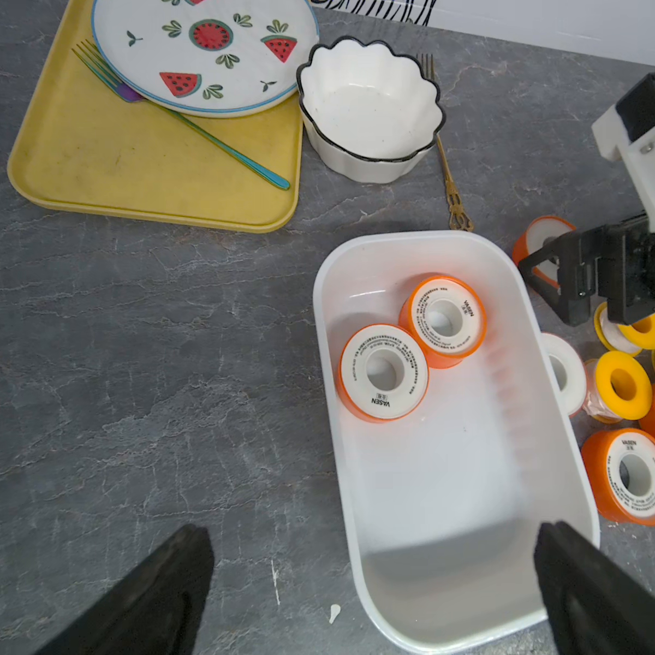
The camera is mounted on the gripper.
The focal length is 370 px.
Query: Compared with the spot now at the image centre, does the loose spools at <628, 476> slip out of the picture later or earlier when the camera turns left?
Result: earlier
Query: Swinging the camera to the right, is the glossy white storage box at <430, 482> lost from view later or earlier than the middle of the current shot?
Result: later
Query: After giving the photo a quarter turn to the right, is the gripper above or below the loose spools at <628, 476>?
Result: above
